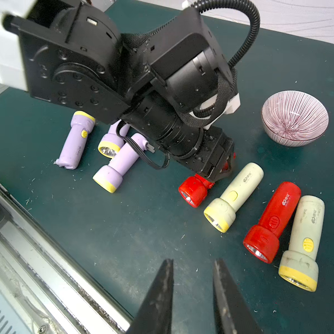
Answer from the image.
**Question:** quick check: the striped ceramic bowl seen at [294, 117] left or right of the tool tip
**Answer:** Right, that's it.

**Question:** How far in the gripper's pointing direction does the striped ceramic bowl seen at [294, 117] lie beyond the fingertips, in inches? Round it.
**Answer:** About 13 in.

